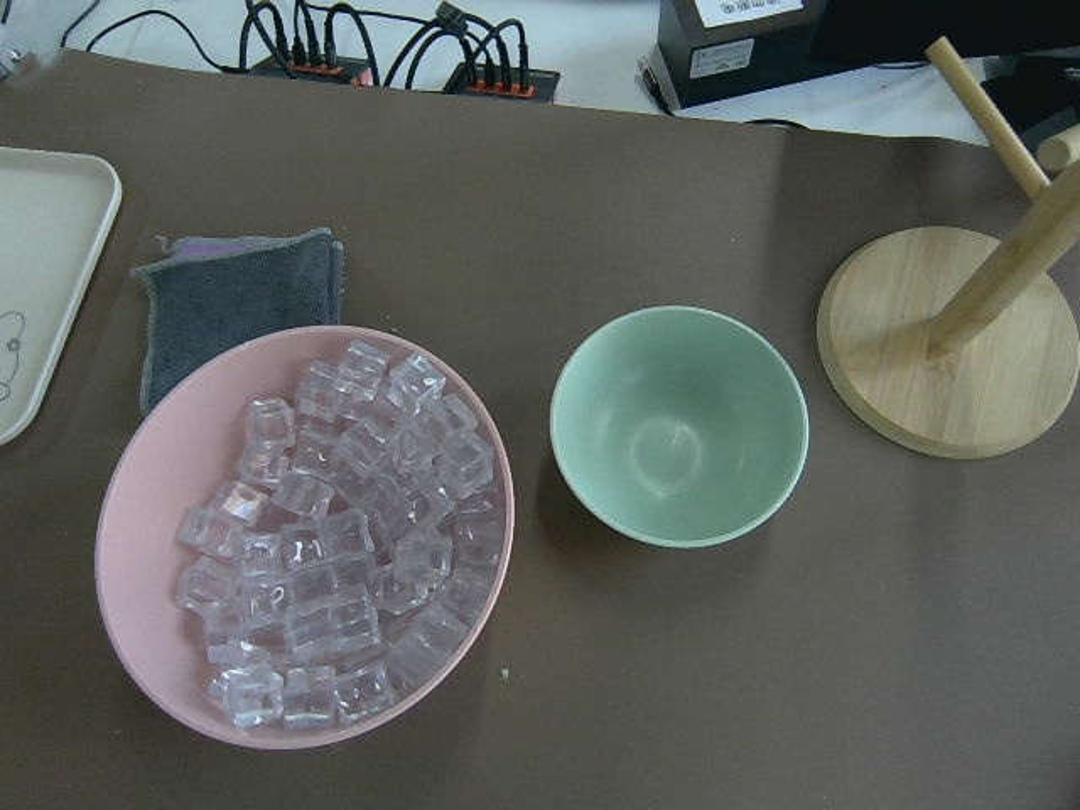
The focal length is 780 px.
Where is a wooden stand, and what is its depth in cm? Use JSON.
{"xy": [950, 341], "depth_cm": 45.2}
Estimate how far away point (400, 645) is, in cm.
36.0
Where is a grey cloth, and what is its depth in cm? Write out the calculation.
Pixel: (223, 294)
Edge pixels: (148, 333), (338, 243)
Apparent size = sqrt((338 - 148)^2 + (333 - 243)^2) = 210 px
True size: about 13.6 cm
Distance = focal length * true size / apparent size = 780 * 13.6 / 210 = 50.5 cm
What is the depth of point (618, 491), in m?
0.437
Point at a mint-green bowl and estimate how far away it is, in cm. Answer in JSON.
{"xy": [680, 426], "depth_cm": 45.6}
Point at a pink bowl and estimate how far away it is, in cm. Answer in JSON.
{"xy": [181, 454], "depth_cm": 40.9}
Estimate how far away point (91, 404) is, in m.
0.501
